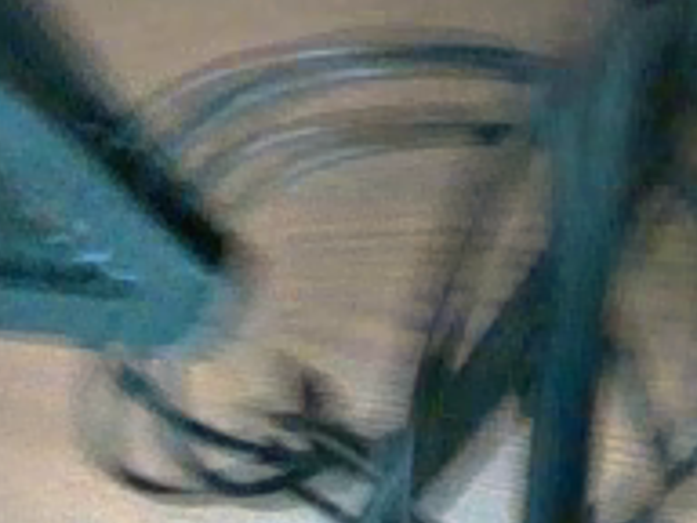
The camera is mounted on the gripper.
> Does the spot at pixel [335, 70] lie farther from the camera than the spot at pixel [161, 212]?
Yes
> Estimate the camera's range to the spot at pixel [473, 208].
Roughly 32.6 centimeters
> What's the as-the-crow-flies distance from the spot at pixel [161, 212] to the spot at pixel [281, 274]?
Roughly 20.9 centimeters
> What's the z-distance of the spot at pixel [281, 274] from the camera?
Roughly 39.1 centimeters
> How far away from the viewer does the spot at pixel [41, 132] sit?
Roughly 17.5 centimeters
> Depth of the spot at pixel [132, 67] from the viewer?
Roughly 47.5 centimeters
